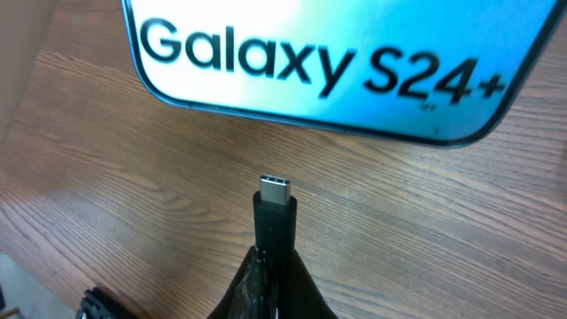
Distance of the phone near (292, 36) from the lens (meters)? 0.05 meters.
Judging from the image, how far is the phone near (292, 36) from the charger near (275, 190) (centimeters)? 4 centimeters.
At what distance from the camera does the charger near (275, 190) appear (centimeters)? 8 centimeters.
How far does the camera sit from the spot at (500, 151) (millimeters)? 315 millimeters.
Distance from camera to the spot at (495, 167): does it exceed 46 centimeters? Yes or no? No.
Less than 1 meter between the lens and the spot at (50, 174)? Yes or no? Yes.
